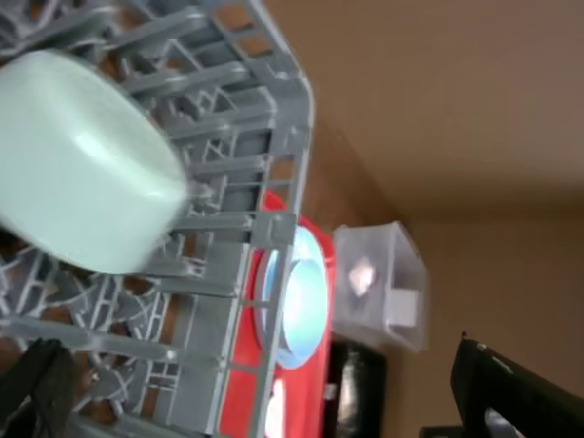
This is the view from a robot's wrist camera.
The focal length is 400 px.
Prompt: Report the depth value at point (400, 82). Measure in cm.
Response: The depth is 58.8cm.

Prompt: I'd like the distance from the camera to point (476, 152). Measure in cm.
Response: It's about 75.3cm away.

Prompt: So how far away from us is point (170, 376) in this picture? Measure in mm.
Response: Depth: 325mm.

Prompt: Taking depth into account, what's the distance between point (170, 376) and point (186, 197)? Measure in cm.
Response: ~19.6cm

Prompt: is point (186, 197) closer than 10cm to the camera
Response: no

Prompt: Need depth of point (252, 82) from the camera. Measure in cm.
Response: 38.4cm or so.

